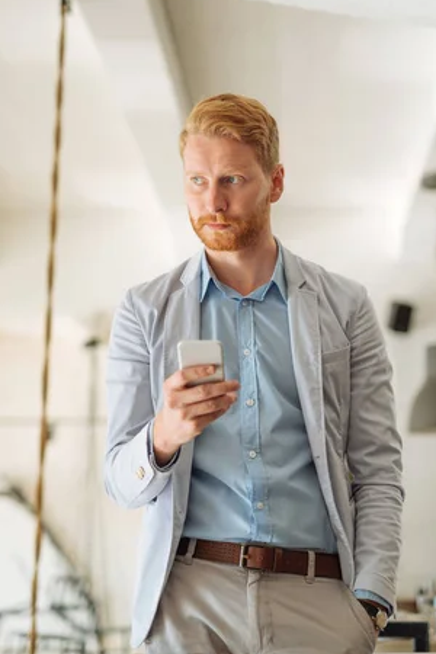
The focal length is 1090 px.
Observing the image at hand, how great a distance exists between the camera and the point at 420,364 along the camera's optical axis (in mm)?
7420

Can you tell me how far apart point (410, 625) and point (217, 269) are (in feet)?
4.36

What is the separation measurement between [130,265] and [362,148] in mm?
2444

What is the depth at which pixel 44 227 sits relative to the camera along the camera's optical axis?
716 cm

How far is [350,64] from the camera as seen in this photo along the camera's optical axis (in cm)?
425

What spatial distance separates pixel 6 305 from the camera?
7615 mm

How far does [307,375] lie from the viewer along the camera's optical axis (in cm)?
153

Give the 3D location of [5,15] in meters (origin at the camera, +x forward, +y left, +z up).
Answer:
(4.00, 0.78, 1.15)

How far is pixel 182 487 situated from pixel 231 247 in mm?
340

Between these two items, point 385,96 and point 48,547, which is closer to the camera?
point 385,96

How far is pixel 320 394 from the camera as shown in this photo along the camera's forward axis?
5.01 feet

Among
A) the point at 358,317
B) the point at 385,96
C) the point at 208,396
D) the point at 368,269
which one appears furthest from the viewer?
the point at 368,269

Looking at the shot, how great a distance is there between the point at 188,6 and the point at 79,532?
21.7 ft

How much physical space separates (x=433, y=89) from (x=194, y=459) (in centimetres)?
331

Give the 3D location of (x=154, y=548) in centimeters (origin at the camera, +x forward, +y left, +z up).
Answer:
(151, 9, -31)

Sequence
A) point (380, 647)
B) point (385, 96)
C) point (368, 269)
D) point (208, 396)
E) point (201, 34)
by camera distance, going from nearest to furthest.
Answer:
point (208, 396)
point (380, 647)
point (201, 34)
point (385, 96)
point (368, 269)

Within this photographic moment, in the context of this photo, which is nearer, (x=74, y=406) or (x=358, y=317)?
(x=358, y=317)

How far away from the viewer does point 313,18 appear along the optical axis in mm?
3784

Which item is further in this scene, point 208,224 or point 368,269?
point 368,269

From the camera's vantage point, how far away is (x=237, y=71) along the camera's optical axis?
14.0 feet

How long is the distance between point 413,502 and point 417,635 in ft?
16.5

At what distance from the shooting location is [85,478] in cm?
940

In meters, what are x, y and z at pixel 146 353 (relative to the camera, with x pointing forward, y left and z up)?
(1.58, 0.10, -0.04)
